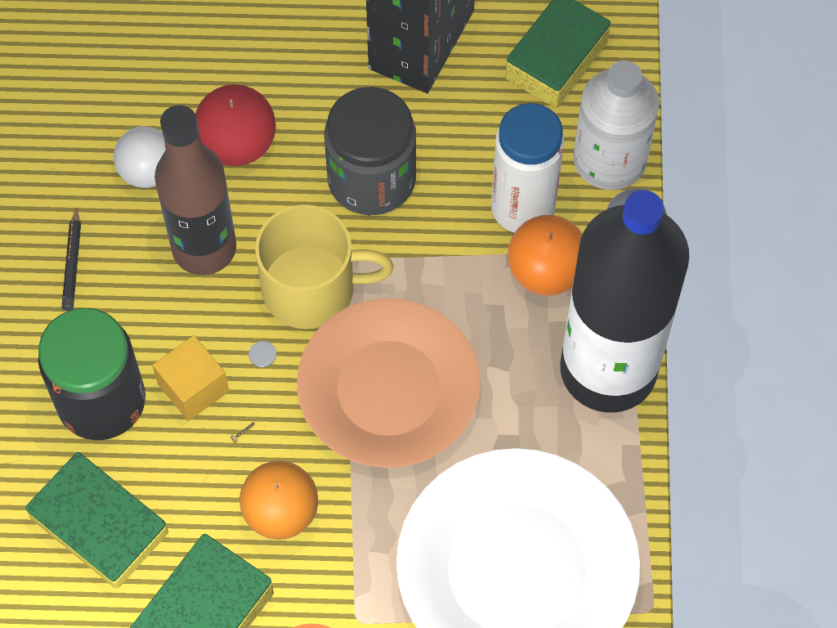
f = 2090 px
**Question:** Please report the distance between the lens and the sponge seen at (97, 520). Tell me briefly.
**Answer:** Approximately 1.79 m.

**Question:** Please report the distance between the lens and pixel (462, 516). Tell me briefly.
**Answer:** Approximately 1.81 m.

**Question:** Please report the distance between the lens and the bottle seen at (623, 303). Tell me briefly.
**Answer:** Approximately 1.65 m.

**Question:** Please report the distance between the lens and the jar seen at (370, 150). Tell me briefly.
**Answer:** Approximately 1.85 m.

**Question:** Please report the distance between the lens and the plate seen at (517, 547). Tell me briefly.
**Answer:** Approximately 1.80 m.

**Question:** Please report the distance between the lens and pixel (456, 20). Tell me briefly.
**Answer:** Approximately 1.98 m.

